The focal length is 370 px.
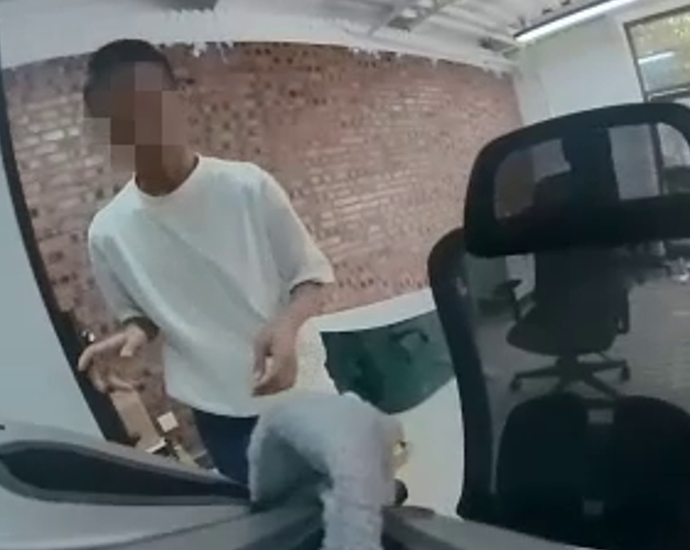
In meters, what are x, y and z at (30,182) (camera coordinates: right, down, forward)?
(-1.468, -0.470, 1.439)

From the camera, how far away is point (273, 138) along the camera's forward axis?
2173mm

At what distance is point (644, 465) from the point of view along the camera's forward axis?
1.255ft

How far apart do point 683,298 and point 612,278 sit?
93mm

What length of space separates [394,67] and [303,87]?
36.19 inches

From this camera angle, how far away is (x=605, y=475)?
0.415 metres

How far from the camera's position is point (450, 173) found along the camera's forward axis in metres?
3.110

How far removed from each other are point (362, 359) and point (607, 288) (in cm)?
156.5

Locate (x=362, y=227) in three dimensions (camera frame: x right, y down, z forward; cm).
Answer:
(11.7, -32.9, 253.3)

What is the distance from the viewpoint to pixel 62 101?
4.972ft

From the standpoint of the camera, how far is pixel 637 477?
38.7 centimetres

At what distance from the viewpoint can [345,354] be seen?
1925 mm

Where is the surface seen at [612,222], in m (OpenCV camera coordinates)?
(0.315, -0.070, 0.383)

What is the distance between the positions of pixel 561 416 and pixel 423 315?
4.988 ft

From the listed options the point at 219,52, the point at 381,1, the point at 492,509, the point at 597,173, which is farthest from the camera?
the point at 381,1

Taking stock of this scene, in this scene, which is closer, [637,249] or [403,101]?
[637,249]

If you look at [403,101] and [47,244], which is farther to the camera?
[403,101]

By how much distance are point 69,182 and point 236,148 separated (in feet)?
2.936

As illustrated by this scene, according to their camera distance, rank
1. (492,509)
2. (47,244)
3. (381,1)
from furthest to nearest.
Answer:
(381,1) > (47,244) > (492,509)

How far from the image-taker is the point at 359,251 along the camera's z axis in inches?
98.79

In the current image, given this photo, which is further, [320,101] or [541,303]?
[320,101]

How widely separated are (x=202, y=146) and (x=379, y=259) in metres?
1.361

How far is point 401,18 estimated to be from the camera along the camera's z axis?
106.01 inches
